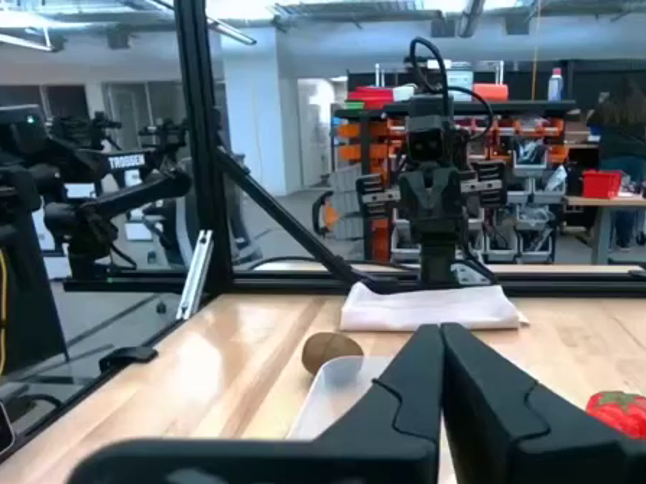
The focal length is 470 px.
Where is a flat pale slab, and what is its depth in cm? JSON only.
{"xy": [429, 307], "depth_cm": 64.6}
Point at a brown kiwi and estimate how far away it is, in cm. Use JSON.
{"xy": [331, 351], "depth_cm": 47.9}
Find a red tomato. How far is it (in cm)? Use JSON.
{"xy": [622, 412], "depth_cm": 35.7}
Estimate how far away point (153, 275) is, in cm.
79.3
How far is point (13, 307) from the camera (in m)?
2.096
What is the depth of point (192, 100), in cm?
69.1
